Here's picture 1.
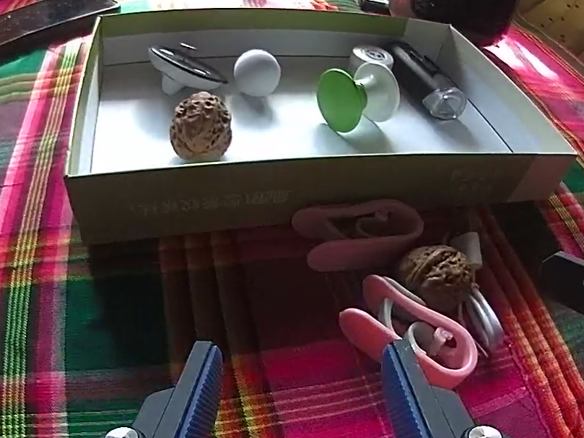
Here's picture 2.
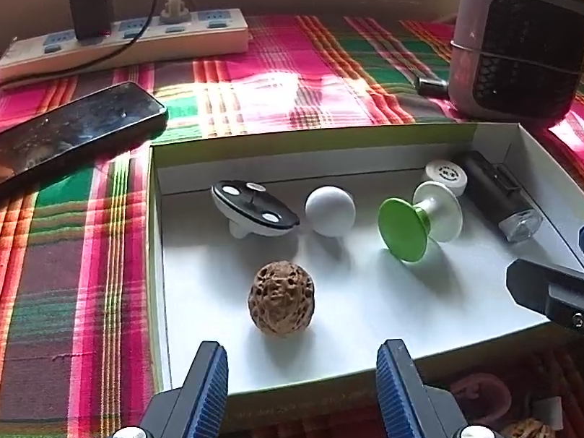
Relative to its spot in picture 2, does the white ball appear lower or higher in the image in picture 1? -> higher
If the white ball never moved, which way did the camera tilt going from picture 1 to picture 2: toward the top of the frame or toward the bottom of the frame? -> toward the top of the frame
